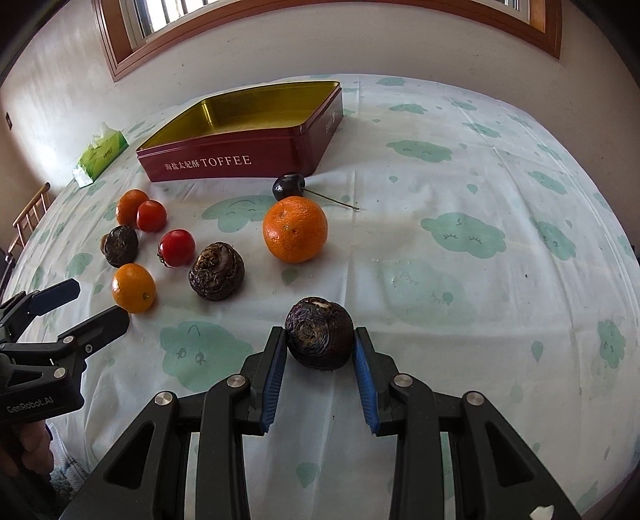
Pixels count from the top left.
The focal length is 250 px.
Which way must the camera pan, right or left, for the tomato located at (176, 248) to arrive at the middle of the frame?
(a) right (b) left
b
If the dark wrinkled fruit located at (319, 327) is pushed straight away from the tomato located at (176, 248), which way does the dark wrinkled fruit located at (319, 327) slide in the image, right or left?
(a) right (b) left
a
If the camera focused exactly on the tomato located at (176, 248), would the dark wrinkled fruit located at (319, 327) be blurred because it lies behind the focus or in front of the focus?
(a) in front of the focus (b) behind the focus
a
